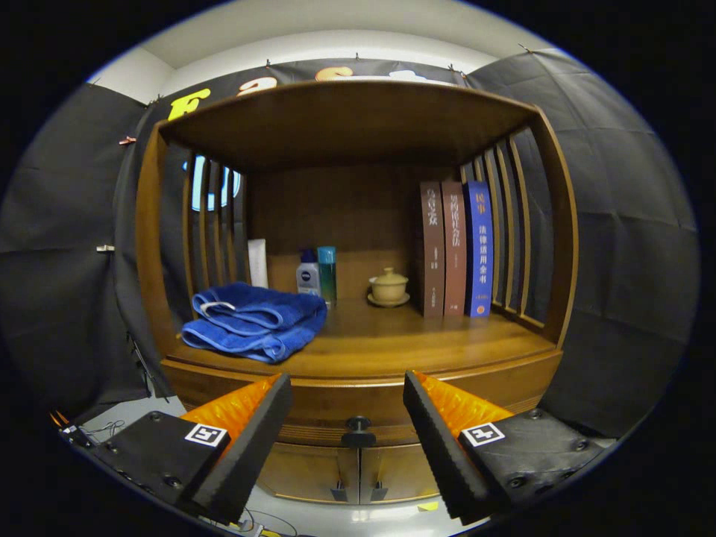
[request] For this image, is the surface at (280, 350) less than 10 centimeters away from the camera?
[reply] Nope.
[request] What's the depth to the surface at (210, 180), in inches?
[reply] 15.5 inches.
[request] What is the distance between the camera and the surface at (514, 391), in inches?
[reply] 8.7 inches.
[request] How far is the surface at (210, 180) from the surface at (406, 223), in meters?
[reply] 0.447 meters.
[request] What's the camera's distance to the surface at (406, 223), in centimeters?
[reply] 56.1 centimeters.
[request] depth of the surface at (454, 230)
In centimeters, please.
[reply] 39.9 centimeters.
